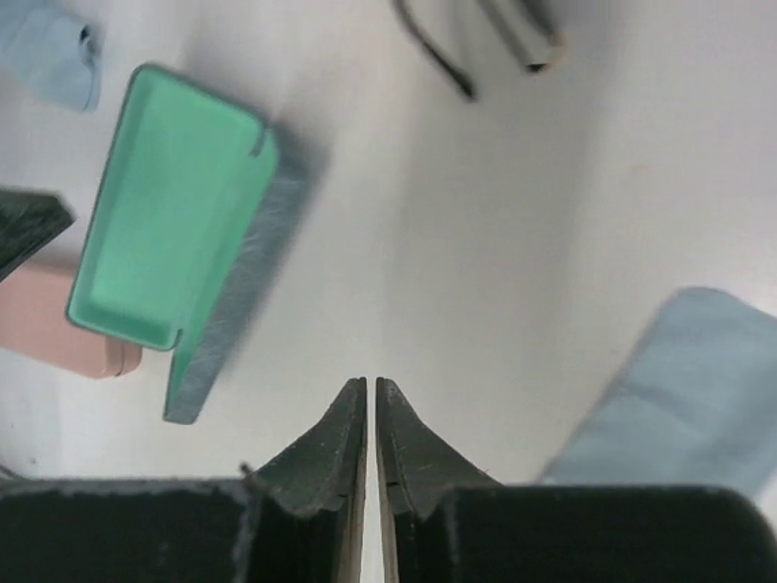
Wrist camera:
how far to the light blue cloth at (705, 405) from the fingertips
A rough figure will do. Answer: ~150 mm.
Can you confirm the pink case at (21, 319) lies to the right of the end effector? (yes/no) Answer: No.
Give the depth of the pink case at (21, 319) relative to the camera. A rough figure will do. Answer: ~383 mm.
